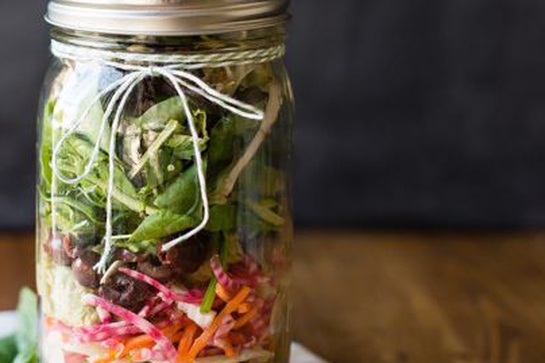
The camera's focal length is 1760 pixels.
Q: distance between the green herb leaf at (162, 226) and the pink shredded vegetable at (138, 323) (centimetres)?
About 3.9 cm

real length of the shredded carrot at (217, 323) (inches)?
About 1.3 in

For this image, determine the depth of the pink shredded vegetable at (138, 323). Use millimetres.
About 645 mm

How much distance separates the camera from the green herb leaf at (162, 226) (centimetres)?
About 63.3 cm

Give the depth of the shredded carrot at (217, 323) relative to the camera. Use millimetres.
About 647 mm

